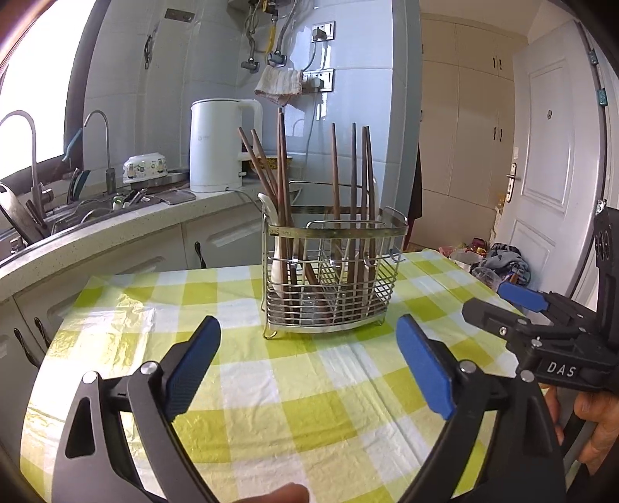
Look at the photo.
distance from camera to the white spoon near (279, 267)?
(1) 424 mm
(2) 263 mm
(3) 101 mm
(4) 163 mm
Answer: (2) 263 mm
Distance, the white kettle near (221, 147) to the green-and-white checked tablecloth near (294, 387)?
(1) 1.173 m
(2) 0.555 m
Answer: (2) 0.555 m
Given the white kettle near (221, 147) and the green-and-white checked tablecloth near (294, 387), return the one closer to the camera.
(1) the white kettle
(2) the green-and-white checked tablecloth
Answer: (2) the green-and-white checked tablecloth
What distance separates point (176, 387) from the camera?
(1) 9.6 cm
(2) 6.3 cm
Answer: (2) 6.3 cm
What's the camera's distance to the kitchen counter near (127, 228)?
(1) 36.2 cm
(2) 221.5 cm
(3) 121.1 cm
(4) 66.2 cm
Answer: (1) 36.2 cm
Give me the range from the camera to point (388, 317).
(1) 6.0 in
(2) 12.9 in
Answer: (2) 12.9 in
